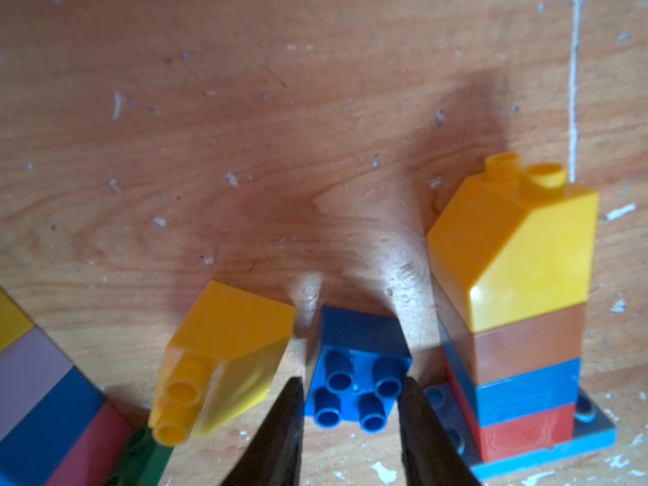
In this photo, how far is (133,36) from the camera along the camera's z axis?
0.07 metres

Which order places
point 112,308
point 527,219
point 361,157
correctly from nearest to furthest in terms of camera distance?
point 527,219, point 361,157, point 112,308

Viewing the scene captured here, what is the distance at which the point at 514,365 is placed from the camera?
2.97 inches

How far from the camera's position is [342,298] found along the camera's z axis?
0.10 meters

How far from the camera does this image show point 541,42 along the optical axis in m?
0.07

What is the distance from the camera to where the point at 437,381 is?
0.12 metres

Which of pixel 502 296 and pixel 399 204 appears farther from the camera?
pixel 399 204

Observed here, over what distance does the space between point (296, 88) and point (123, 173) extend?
0.06m

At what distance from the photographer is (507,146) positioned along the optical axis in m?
0.08

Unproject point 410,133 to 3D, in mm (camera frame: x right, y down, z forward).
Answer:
(26, -31, 79)

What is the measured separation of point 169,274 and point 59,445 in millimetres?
64

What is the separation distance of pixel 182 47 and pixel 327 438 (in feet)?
0.51

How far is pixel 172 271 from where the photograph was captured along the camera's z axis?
98 mm

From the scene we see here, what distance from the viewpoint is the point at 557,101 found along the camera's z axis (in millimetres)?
75

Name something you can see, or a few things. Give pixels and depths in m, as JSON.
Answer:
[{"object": "yellow sloped brick", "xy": [229, 337], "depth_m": 0.082}, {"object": "light blue plate", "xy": [542, 454], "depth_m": 0.092}, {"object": "wood-grain table", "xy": [249, 126], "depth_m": 0.079}, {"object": "blue brick", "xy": [358, 337], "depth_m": 0.092}]

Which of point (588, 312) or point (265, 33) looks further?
point (588, 312)

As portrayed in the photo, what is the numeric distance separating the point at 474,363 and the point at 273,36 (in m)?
0.10

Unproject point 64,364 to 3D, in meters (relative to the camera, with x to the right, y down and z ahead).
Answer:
(-0.094, 0.041, 0.109)
